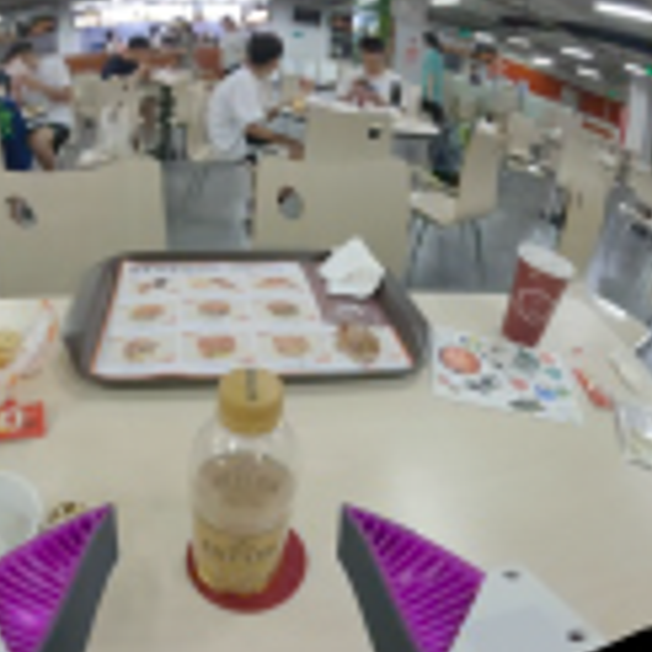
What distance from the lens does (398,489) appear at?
0.397m

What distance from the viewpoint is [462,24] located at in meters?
6.450

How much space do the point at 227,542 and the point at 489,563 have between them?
0.768ft

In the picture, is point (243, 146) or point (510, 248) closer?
point (243, 146)

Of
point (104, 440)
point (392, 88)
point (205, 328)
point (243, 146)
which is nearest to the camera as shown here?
point (104, 440)

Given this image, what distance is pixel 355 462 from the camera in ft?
1.368

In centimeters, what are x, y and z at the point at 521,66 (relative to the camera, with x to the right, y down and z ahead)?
(362.7, -440.7, 661.7)

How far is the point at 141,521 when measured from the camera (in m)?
0.324

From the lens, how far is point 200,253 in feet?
2.238

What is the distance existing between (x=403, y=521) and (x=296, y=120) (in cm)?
248.3

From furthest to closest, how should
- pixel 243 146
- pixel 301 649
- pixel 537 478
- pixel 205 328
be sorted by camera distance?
1. pixel 243 146
2. pixel 205 328
3. pixel 537 478
4. pixel 301 649

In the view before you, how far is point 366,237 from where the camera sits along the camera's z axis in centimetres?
94.0

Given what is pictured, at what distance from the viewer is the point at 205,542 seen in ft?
0.807

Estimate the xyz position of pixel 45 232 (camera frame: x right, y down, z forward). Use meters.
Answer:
(-0.502, -0.178, 0.728)

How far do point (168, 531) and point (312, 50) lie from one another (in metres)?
8.015

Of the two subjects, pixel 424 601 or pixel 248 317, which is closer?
pixel 424 601

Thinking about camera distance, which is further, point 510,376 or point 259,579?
point 510,376

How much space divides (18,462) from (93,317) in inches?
8.47

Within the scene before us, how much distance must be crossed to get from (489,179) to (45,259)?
6.168ft

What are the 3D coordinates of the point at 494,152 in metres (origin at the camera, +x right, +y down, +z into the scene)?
(0.817, -0.796, 1.973)

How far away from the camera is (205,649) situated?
249 mm

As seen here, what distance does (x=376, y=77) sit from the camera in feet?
8.913

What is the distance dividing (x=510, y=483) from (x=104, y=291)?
0.537 meters
